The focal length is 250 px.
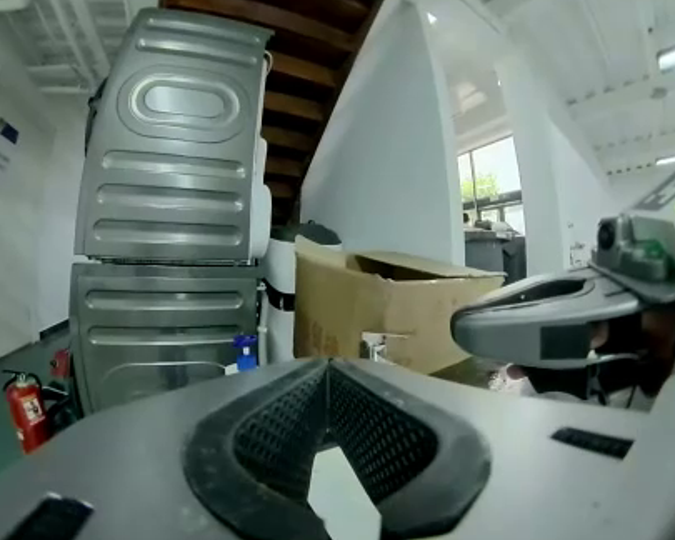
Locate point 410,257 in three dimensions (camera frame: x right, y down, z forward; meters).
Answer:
(0.326, -0.052, 1.101)

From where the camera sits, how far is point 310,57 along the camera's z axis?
1297 mm

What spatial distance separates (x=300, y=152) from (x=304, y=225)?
0.81 m

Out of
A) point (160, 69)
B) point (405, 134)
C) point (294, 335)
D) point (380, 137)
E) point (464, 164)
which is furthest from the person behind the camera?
point (464, 164)

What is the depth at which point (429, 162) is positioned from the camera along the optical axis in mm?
1069

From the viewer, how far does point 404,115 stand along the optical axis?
3.850 feet

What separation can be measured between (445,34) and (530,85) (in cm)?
65.9

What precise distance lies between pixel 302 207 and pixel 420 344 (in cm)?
207.8

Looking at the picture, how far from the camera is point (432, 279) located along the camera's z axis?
0.77m

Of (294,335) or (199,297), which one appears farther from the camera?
(294,335)

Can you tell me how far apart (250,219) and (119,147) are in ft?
1.34

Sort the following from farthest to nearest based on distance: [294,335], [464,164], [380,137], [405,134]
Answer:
[464,164]
[380,137]
[405,134]
[294,335]

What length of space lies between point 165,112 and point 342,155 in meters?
1.40

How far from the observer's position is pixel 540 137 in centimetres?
121.2

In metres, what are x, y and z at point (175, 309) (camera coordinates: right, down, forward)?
(-0.413, 0.110, 0.577)

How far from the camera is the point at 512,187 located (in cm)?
515.8

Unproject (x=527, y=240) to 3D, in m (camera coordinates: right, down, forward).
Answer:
(1.205, -0.156, 1.392)

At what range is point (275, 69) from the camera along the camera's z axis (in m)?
1.23

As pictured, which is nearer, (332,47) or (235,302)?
(235,302)

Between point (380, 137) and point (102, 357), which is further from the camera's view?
point (380, 137)

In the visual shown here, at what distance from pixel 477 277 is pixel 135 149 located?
1.01 meters

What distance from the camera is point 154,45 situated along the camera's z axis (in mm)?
453

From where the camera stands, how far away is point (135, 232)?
513 millimetres
